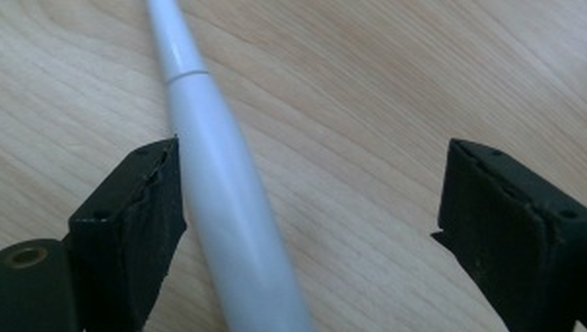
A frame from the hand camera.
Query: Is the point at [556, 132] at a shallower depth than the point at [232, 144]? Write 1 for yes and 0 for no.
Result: 0
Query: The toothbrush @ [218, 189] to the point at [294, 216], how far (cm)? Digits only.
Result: 4.0
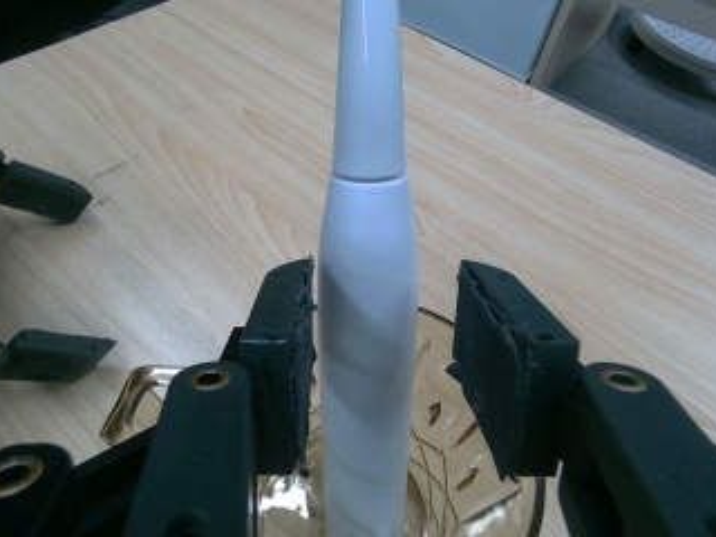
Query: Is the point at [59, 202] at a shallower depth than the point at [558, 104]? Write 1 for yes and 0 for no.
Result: 1
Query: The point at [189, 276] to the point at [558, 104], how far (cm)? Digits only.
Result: 29.6
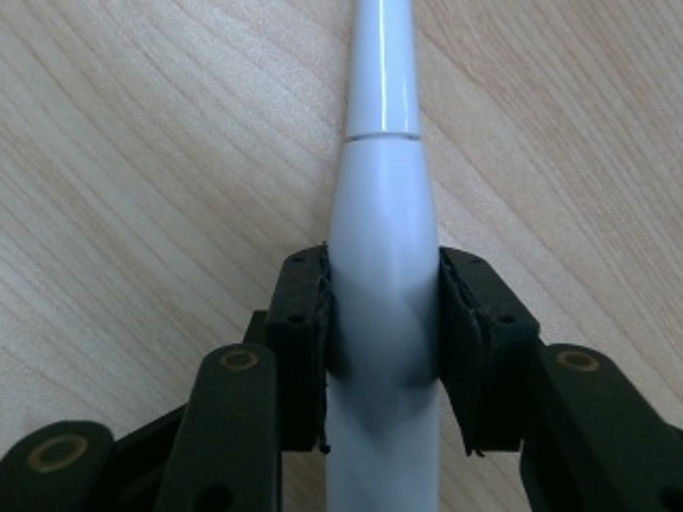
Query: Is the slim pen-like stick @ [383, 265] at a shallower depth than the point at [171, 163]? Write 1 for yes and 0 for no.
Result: 1
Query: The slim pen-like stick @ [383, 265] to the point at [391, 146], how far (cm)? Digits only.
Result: 2.2
